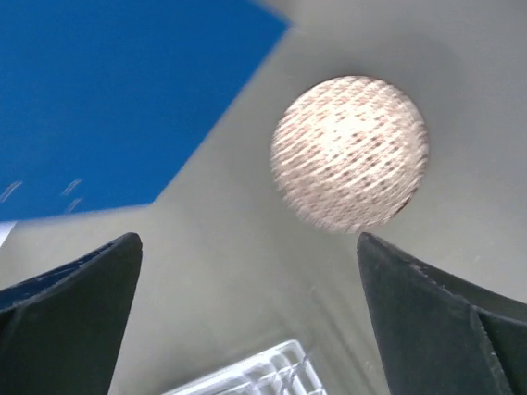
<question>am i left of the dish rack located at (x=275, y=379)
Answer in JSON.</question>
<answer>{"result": true}</answer>
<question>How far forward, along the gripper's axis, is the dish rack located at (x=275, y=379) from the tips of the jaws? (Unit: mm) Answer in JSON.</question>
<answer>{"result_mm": 15}</answer>
